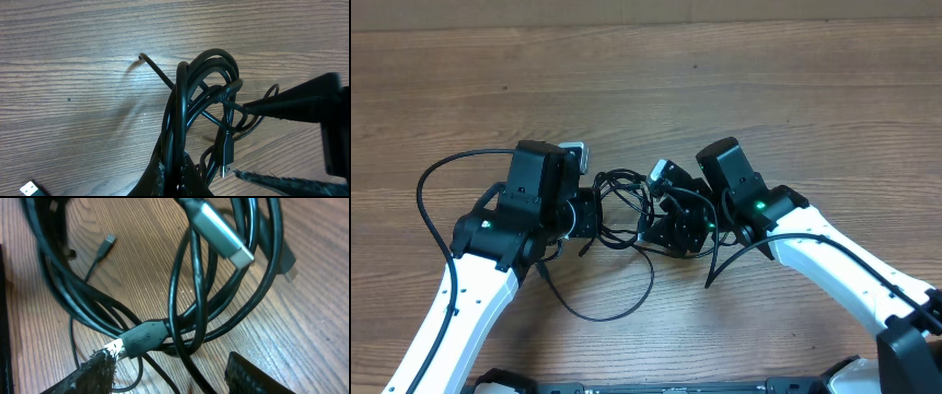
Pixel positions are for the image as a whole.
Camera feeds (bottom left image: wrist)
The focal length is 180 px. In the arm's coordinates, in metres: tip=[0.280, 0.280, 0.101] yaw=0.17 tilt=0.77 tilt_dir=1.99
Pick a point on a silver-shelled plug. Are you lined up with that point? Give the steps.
Silver-shelled plug: pixel (223, 235)
Where the gripper would land, going straight down: (196, 356)
Error right in the image ≈ 0.029 m
Error up in the image ≈ 0.046 m
Image right, in the arm's axes = (cos(yaw), sin(yaw)) = (cos(0.17), sin(0.17)) = (0.986, 0.169)
Image up, in the arm's axes = (-sin(yaw), cos(yaw)) = (-0.169, 0.986)
Move = error right * image right + error up * image up = 0.029 * (0.986, 0.169) + 0.046 * (-0.169, 0.986) = (0.021, 0.050) m
Target = tip + move = (0.280, 0.280) + (0.021, 0.050) = (0.301, 0.330) m
Length of the move = sqrt(0.021^2 + 0.050^2) = 0.054 m
Lined up (within 0.02 m)? 0.054 >= 0.02, so no
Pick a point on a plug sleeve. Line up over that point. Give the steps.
Plug sleeve: pixel (145, 336)
Where the gripper would land, going straight down: (196, 356)
Error right in the image ≈ -0.014 m
Error up in the image ≈ 0.012 m
Image right, in the arm's axes = (cos(yaw), sin(yaw)) = (cos(0.17), sin(0.17)) = (0.986, 0.169)
Image up, in the arm's axes = (-sin(yaw), cos(yaw)) = (-0.169, 0.986)
Move = error right * image right + error up * image up = -0.014 * (0.986, 0.169) + 0.012 * (-0.169, 0.986) = (-0.016, 0.009) m
Target = tip + move = (0.280, 0.280) + (-0.016, 0.009) = (0.264, 0.289) m
Length of the move = sqrt((-0.016)^2 + 0.009^2) = 0.018 m
Lined up to begin with (within 0.02 m)? 0.018 < 0.02, so yes
